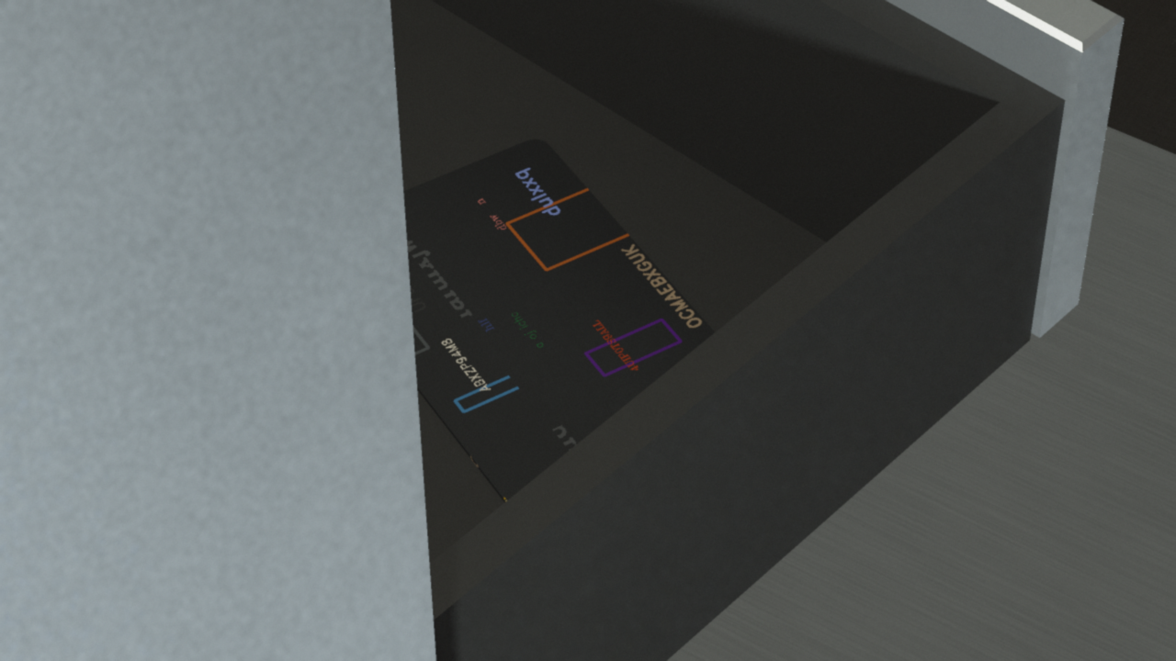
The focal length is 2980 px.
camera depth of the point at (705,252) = 57.0 cm.
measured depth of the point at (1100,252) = 83.5 cm.
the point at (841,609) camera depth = 74.7 cm.
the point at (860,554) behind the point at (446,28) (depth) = 14.3 cm.
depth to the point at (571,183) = 58.3 cm.
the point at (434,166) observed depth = 58.7 cm.
